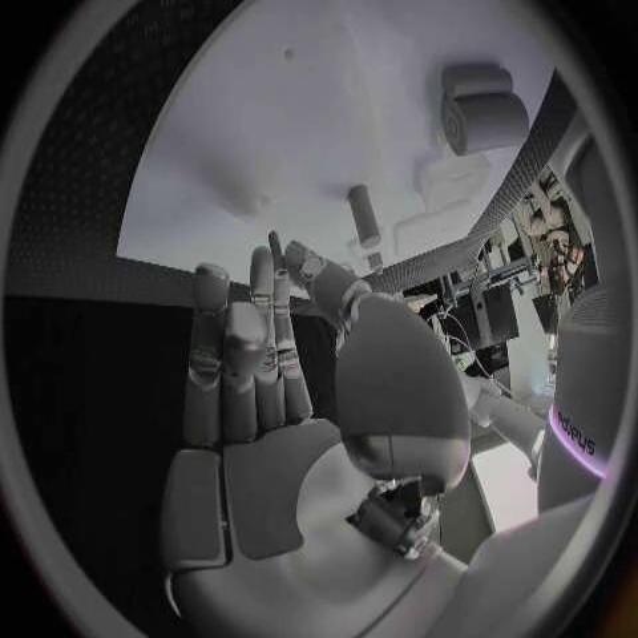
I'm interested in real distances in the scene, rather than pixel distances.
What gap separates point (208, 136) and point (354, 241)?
192 millimetres

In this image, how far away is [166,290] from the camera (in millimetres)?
195

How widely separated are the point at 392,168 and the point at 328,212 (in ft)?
0.225

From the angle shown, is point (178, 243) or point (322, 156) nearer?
point (322, 156)

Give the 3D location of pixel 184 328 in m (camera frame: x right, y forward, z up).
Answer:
(-0.235, 0.269, -0.016)

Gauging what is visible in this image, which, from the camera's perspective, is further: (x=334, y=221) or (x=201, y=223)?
(x=334, y=221)

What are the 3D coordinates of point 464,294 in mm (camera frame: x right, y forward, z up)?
(1079, 1017, 137)

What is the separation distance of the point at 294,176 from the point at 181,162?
0.258 ft

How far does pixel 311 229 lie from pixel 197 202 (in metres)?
0.115

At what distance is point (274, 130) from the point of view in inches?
3.18

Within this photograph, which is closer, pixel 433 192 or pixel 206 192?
pixel 206 192

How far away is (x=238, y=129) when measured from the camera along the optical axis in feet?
0.241

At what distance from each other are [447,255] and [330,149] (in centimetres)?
43.8

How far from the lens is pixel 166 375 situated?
0.754 ft

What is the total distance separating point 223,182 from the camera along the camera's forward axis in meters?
0.102

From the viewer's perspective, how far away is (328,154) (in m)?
0.105

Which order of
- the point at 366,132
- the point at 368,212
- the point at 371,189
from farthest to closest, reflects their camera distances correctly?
1. the point at 371,189
2. the point at 368,212
3. the point at 366,132

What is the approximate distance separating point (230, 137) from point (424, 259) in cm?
43.8

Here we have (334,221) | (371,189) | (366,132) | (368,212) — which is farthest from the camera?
(334,221)

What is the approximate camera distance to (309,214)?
16.1cm

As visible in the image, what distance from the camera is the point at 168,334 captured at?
245 millimetres

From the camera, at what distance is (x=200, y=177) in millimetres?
90

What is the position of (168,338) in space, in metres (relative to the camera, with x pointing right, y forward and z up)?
(-0.251, 0.243, -0.028)
